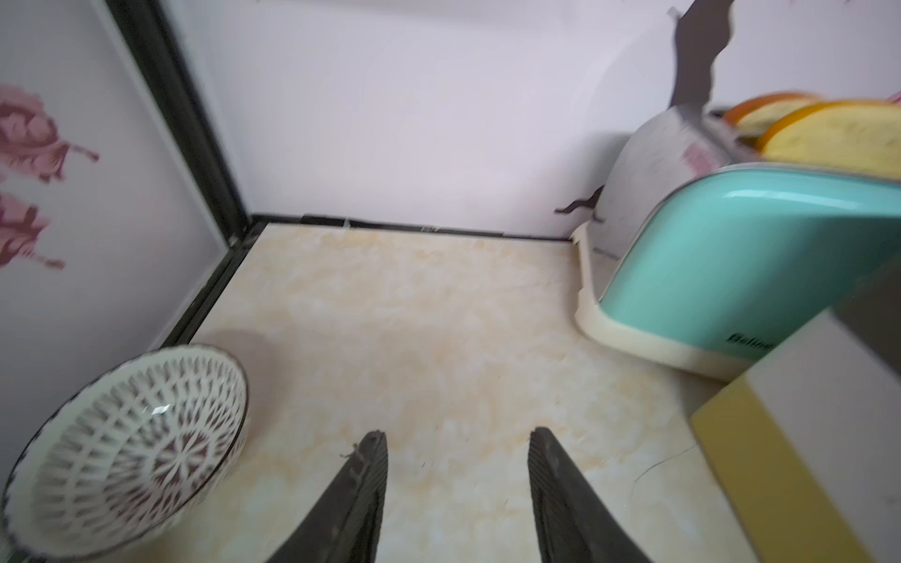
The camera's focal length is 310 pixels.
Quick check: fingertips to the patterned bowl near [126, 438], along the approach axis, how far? 8.3 cm.
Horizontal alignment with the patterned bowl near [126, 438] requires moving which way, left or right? Left.
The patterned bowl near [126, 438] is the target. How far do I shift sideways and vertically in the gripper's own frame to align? Left: 22.6 cm; down: 10.6 cm.
